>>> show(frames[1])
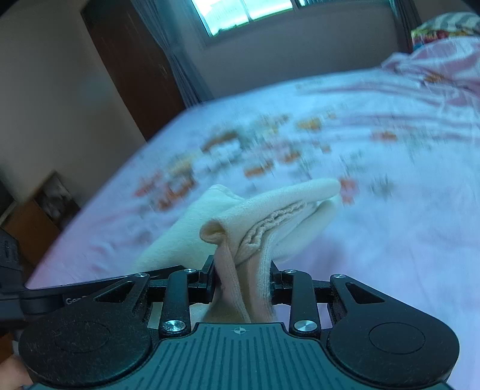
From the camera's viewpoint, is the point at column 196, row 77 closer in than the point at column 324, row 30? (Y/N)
N
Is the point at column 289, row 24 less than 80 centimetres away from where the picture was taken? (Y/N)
N
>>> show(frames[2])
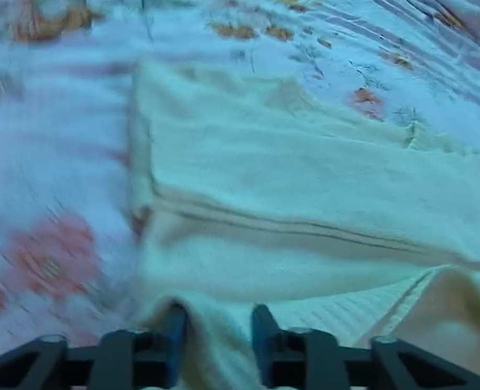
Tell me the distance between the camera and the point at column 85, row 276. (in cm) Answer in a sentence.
Seen from the camera, the point at column 85, row 276 lies at a depth of 19.1 centimetres.
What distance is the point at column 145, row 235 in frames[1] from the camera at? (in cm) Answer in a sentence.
Relative to the camera, the point at column 145, row 235 in frames[1] sits at a depth of 41.2 centimetres.
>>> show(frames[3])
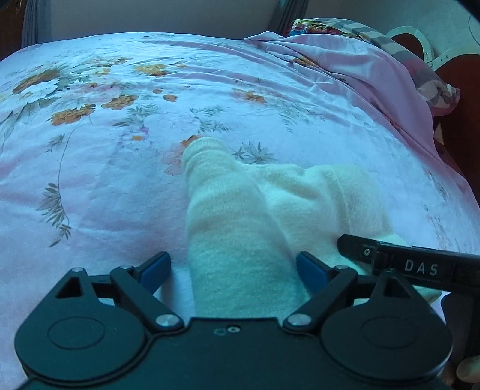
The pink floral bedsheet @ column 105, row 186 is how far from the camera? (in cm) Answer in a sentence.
Measured from the camera, the pink floral bedsheet @ column 105, row 186 is 15.4 centimetres away.
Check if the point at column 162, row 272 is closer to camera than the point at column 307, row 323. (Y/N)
N
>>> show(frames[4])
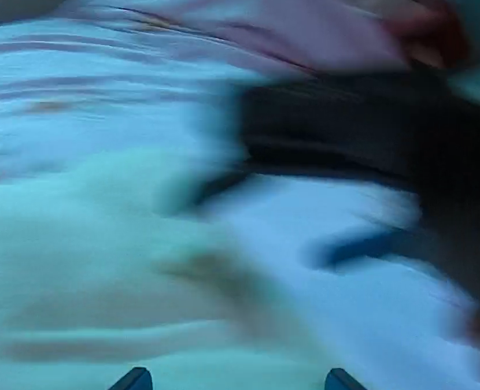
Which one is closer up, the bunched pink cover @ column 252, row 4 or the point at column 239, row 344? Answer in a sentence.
Looking at the bunched pink cover @ column 252, row 4 and the point at column 239, row 344, the camera sits closer to the point at column 239, row 344.
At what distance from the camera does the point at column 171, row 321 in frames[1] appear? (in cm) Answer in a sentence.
The camera is separated from the point at column 171, row 321 in frames[1] by 6.0 centimetres.
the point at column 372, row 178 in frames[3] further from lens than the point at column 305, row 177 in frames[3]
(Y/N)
Y
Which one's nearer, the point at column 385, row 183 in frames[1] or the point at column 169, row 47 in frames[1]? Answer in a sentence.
Checking the point at column 385, row 183 in frames[1] against the point at column 169, row 47 in frames[1], the one with less depth is the point at column 385, row 183 in frames[1].
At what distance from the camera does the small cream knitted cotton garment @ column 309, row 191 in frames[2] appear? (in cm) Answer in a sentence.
In camera coordinates, the small cream knitted cotton garment @ column 309, row 191 in frames[2] has a depth of 26.7 centimetres.
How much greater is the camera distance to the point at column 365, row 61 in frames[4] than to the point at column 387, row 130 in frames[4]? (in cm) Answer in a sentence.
The range offset of the point at column 365, row 61 in frames[4] beyond the point at column 387, row 130 in frames[4] is 65.1 centimetres.
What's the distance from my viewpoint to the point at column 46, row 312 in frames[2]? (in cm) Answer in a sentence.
From where the picture was taken, the point at column 46, row 312 in frames[2] is about 17.2 centimetres away.
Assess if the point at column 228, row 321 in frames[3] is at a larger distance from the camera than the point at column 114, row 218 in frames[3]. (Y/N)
N
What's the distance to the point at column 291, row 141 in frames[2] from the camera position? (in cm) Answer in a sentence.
Measured from the camera, the point at column 291, row 141 in frames[2] is 29.8 centimetres away.
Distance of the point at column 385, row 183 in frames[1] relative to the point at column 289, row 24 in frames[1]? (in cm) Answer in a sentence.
The Euclidean distance from the point at column 289, row 24 in frames[1] to the point at column 385, row 183 in frames[1] measures 161.4 centimetres.
